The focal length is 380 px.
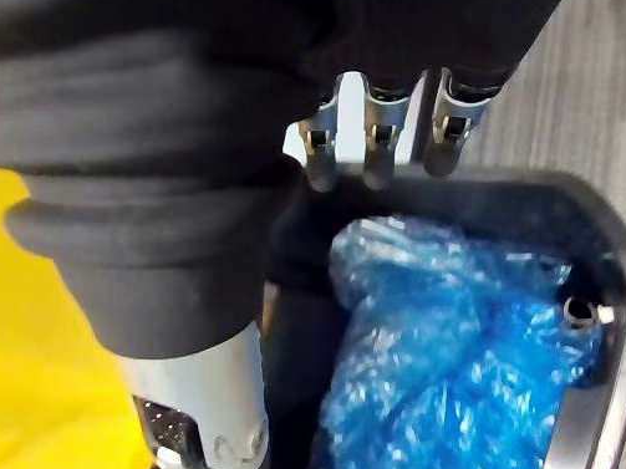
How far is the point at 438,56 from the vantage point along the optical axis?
69 millimetres

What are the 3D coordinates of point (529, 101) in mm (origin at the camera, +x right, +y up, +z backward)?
(380, 233, -664)

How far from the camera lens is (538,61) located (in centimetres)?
67.7

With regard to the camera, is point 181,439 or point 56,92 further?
point 181,439

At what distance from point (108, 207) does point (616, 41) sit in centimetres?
81.9

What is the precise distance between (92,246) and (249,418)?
42 mm

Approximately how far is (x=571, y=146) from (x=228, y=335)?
706mm

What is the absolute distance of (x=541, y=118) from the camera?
64.1cm

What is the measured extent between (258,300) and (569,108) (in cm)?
73.6

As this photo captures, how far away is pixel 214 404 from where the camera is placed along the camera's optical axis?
6.4cm

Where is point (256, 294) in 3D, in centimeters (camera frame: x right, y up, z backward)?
(-0.9, -1.0, -6.3)

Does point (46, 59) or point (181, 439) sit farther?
point (181, 439)

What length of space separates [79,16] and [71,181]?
0.02 meters

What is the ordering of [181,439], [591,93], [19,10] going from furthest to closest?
[591,93]
[181,439]
[19,10]

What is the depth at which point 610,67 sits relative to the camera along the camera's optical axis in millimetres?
600

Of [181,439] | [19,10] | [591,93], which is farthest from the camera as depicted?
[591,93]

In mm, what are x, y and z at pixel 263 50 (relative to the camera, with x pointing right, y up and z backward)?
(-6, 22, -47)

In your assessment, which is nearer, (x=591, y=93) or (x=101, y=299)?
(x=101, y=299)

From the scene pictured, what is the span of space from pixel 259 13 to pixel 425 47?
0.114 feet

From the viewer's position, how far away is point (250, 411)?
0.07 metres

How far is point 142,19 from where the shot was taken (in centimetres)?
3.9

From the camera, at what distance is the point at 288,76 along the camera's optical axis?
0.171 feet

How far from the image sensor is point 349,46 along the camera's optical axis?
2.46 inches
